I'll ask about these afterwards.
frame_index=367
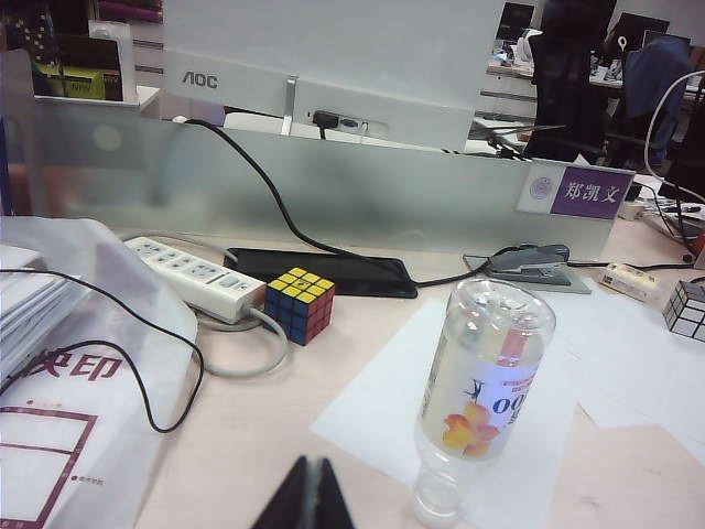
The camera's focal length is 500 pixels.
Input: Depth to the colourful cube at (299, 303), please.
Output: 0.533 m
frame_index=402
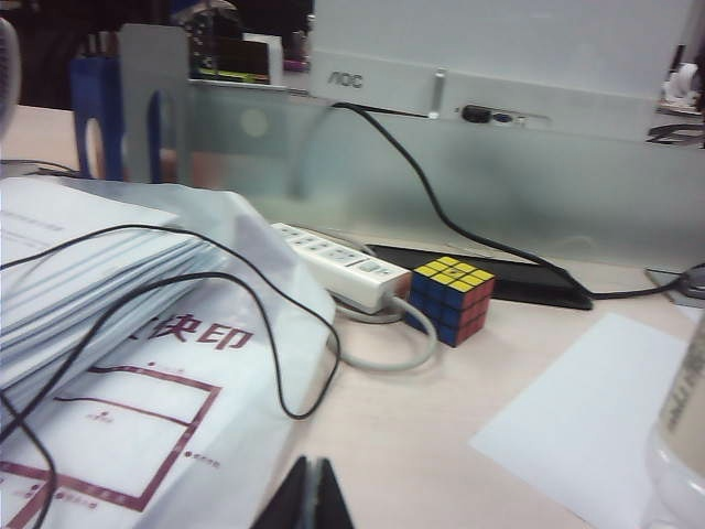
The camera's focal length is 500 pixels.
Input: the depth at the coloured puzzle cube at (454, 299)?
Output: 0.441 m
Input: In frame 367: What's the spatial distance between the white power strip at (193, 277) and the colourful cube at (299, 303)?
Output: 0.130 m
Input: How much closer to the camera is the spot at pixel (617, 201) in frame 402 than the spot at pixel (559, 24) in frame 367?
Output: 1.358 m
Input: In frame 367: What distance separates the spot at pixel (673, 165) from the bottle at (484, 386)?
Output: 0.986 m
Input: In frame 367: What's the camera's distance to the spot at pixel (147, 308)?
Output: 0.491 m
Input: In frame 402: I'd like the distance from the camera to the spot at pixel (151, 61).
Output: 0.524 m
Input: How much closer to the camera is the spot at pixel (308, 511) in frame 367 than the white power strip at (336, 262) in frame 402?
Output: 0.403 m
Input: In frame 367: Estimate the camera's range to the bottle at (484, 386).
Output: 0.304 m
